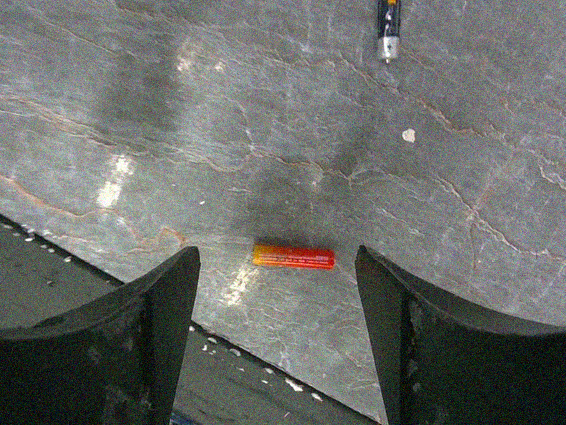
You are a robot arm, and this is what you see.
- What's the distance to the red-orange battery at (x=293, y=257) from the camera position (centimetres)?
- 17.8 centimeters
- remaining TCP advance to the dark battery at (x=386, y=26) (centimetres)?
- 7.8 centimeters
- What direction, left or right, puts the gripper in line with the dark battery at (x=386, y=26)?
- right
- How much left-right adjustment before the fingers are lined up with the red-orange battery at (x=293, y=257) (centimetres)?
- right: 0.9 centimeters
